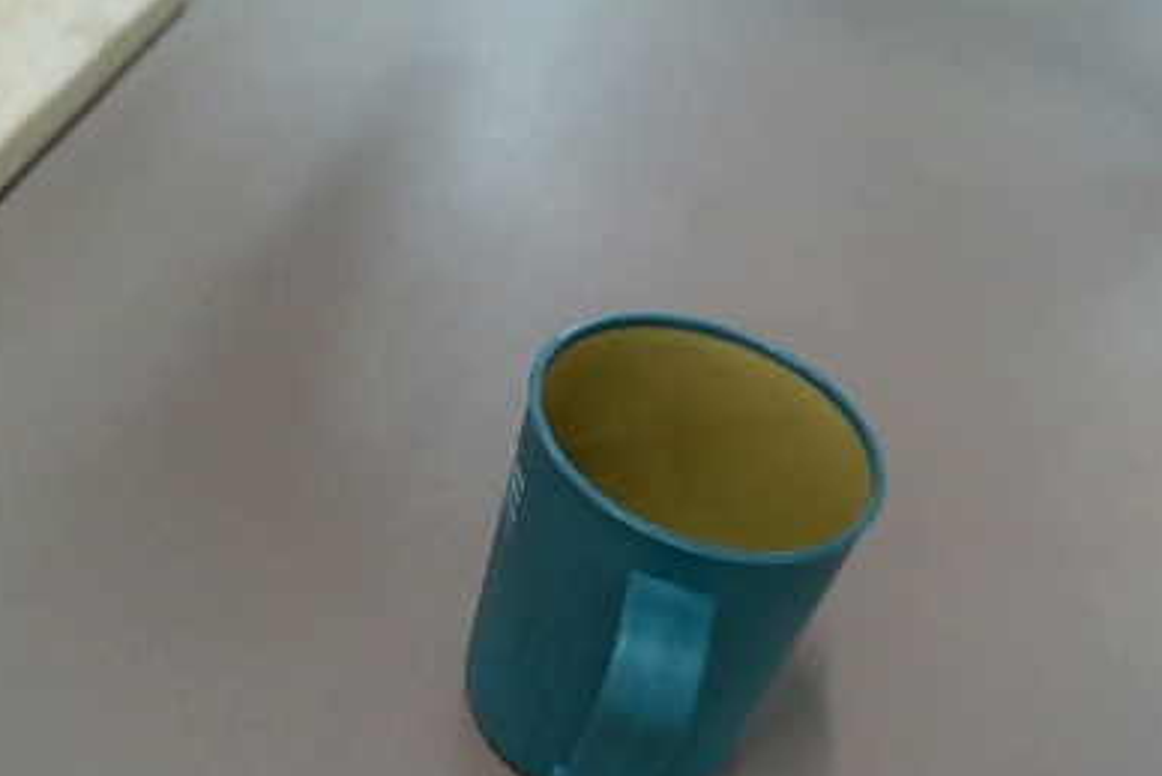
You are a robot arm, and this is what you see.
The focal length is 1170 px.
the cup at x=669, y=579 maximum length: 11.8 cm
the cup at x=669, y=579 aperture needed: 7.1 cm
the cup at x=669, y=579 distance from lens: 22.5 cm
